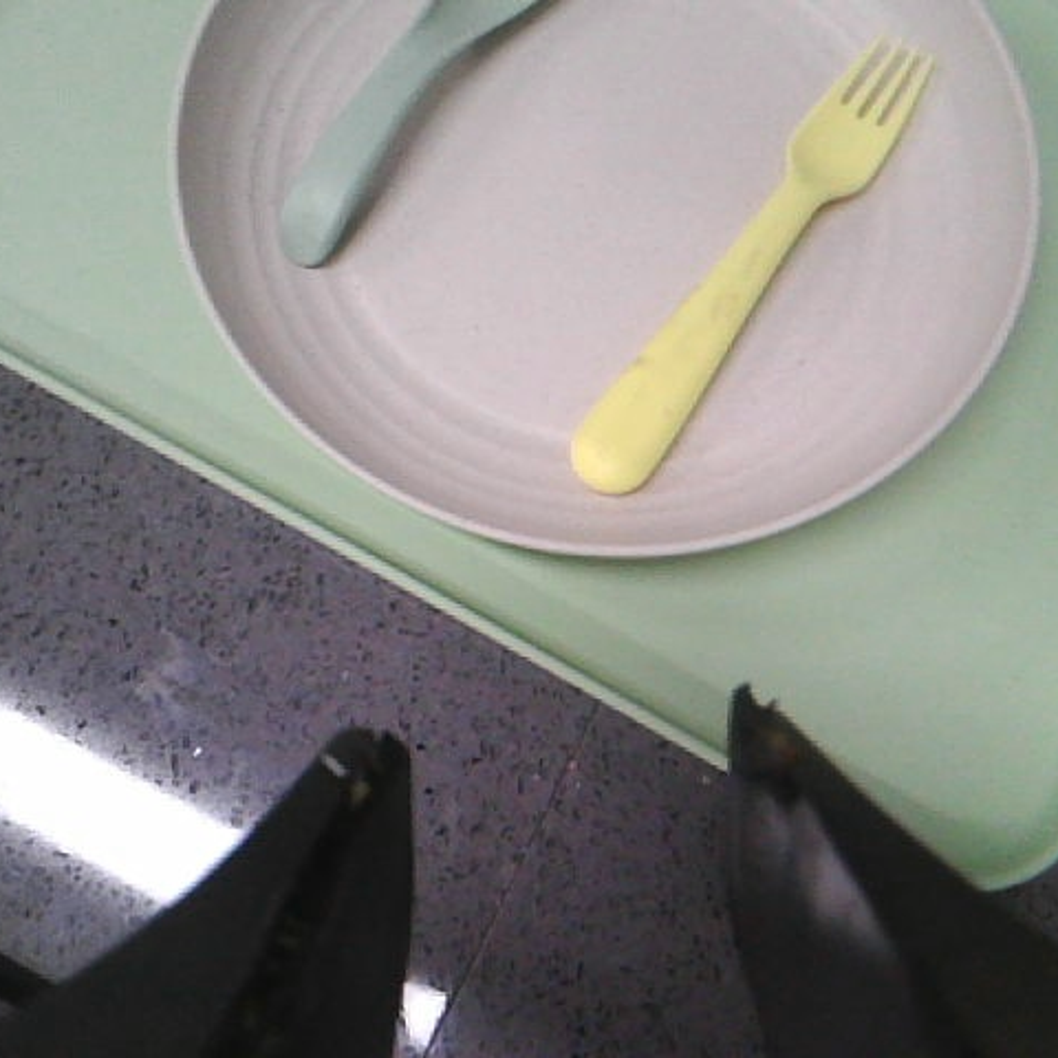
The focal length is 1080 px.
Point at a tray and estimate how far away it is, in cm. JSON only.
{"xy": [953, 627], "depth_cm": 28.1}
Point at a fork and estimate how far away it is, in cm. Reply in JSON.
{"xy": [849, 131], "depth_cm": 31.5}
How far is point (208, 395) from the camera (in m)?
0.290
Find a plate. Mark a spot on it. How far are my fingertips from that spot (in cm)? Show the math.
Where the fingertips would meet: at (569, 801), depth ≈ 11.7 cm
Plate: at (589, 159), depth ≈ 31.3 cm
Ahead = object depth − fingertip depth = 31.3 − 11.7 = 19.6 cm
Right of the fingertips ≈ 1.1 cm
Down from the fingertips ≈ -13.1 cm
Distance = √(ahead² + right² + down²) = √(19.6² + 1.1² + (-13.1)²) = 23.6 cm
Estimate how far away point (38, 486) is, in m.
0.283
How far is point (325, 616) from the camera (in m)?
0.277
